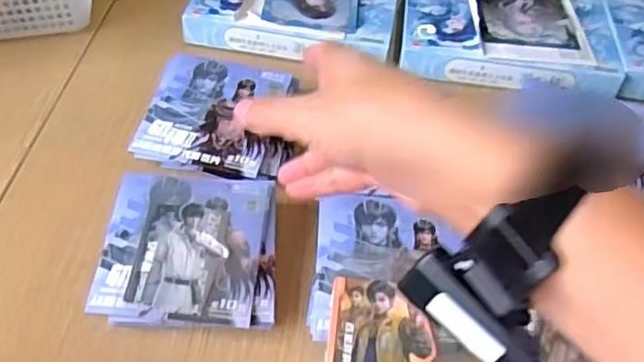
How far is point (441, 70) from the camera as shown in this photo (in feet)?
2.479

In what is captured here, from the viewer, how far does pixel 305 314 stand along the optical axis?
541 mm

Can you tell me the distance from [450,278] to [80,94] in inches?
20.25

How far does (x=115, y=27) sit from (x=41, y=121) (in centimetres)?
18.0

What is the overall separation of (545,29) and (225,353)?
0.529m

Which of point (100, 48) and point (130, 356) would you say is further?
point (100, 48)

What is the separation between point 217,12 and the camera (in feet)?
2.472

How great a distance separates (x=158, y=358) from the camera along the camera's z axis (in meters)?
0.509

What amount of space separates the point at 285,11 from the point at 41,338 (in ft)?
1.433

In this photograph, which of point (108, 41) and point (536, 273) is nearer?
point (536, 273)

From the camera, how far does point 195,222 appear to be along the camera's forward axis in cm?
55.0

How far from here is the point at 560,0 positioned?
828mm

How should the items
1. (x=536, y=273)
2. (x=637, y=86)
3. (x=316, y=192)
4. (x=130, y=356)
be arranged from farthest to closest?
1. (x=637, y=86)
2. (x=130, y=356)
3. (x=316, y=192)
4. (x=536, y=273)

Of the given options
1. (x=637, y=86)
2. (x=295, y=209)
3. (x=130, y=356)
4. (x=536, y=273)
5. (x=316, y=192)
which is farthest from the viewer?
(x=637, y=86)

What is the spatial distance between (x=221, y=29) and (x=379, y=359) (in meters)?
0.428

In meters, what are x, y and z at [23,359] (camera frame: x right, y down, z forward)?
(-0.232, 0.139, 0.499)

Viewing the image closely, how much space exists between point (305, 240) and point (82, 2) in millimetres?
389

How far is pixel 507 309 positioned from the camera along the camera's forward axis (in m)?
0.302

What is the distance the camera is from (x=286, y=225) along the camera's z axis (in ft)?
1.963

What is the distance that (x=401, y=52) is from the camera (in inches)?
29.59

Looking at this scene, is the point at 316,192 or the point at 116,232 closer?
the point at 316,192

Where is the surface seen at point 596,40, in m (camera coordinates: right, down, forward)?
(0.319, -0.164, 0.781)

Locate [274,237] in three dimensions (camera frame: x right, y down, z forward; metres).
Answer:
(-0.041, 0.048, 0.556)
